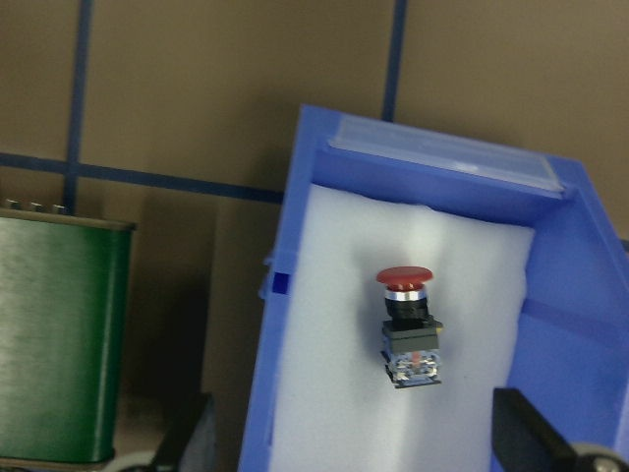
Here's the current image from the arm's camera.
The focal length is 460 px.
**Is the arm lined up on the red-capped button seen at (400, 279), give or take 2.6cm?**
No

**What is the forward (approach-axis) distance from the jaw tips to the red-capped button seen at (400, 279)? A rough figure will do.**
15cm

